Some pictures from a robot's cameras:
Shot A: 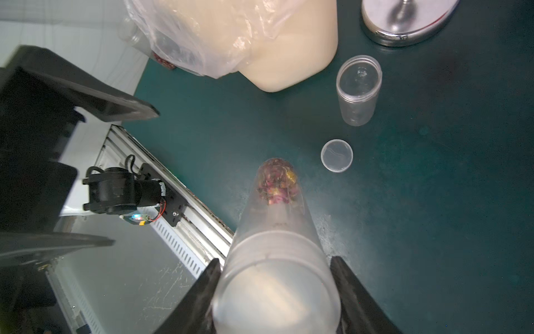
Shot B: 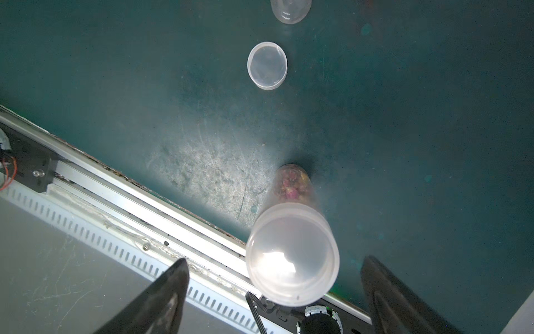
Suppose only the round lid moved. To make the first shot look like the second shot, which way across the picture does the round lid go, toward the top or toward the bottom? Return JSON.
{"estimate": "toward the top"}
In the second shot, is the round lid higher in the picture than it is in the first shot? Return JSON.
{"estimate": "yes"}
